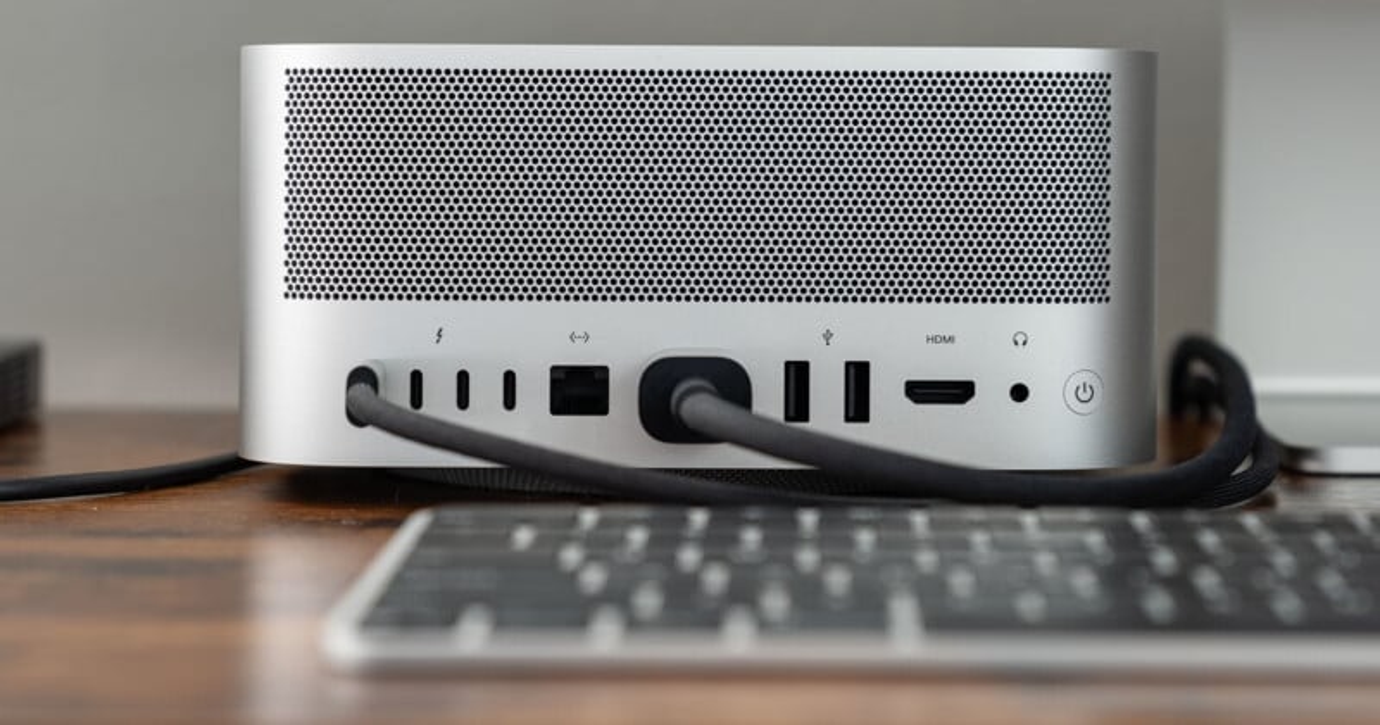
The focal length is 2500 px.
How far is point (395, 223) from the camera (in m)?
0.540
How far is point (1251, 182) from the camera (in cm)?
68.0
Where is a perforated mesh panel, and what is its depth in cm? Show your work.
Position in the image: (692, 187)
Endpoints: (292, 180), (1106, 187)
Span in the image = sqrt((1106 - 292)**2 + (187 - 180)**2) = 814 px
Real span ~ 17.6 cm
Distance = focal length * real span / span in the image = 2500 * 17.6 / 814 = 54.1 cm
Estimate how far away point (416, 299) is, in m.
0.539
